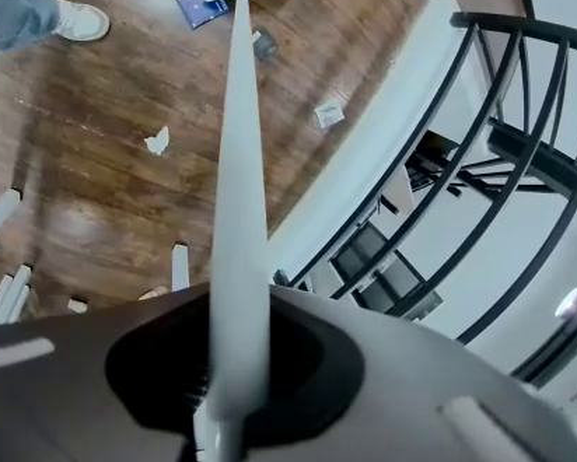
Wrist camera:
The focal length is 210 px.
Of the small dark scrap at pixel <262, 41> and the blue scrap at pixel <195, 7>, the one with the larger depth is the small dark scrap.
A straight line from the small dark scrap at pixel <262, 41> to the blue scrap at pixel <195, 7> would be 22 cm long.
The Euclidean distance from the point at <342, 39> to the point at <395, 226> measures 532 cm.
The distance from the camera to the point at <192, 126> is 56 cm.
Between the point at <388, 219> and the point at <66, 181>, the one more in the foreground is the point at <66, 181>.
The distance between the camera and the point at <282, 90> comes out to 59 cm.
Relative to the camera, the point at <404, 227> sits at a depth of 69 cm.
